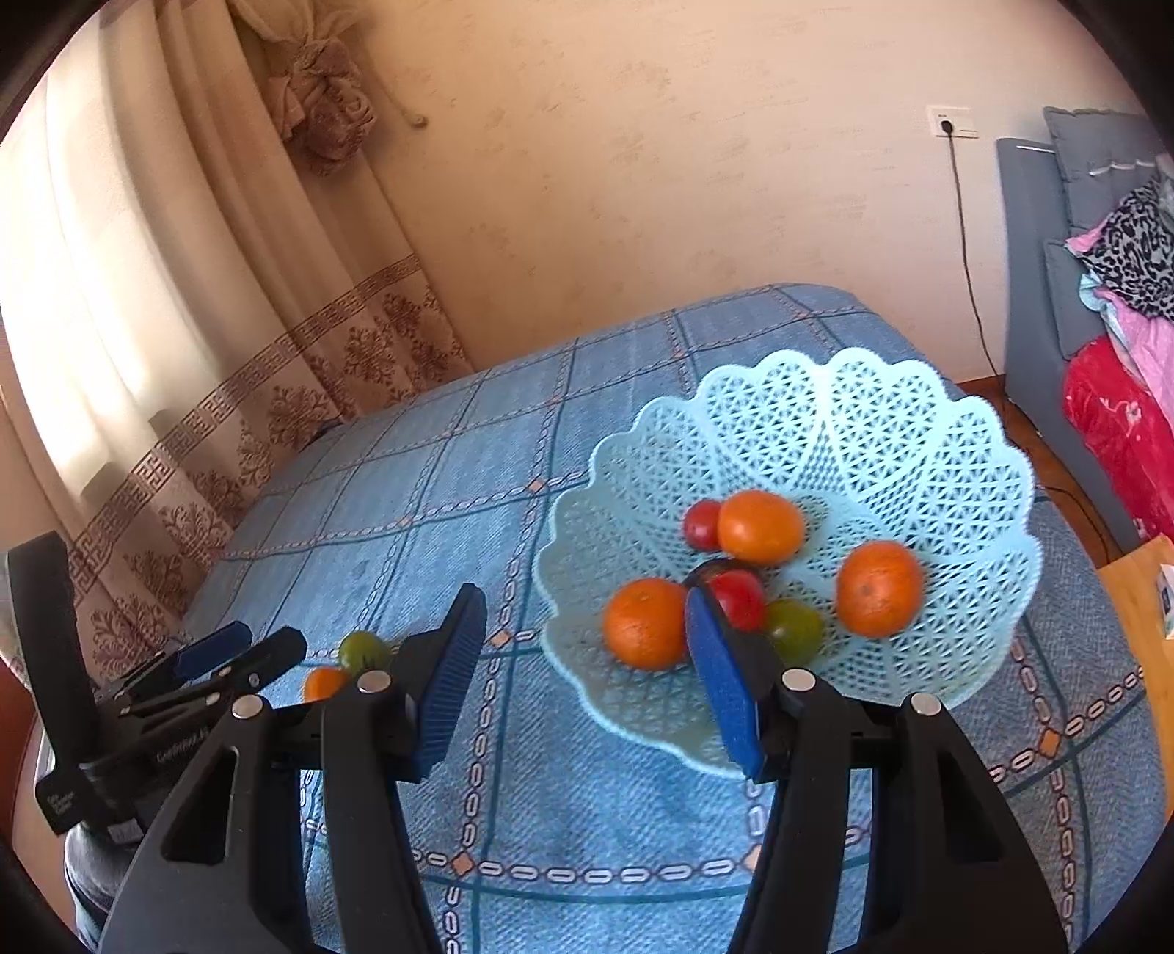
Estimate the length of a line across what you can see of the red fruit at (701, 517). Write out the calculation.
True span ~ 2.6 cm
Opposite edges: (700, 550), (702, 499)
Apparent span = sqrt((702 - 700)**2 + (550 - 499)**2) = 51 px
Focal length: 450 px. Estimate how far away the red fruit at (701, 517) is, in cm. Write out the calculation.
Distance from the camera = focal length * true span / apparent span = 450 * 2.6 / 51 = 22.9 cm
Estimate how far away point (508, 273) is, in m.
1.10
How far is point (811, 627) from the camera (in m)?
0.15
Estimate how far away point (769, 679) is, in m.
0.08
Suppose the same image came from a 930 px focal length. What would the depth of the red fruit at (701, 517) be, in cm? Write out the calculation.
Distance from the camera = focal length * true span / apparent span = 930 * 2.6 / 51 = 47.4 cm
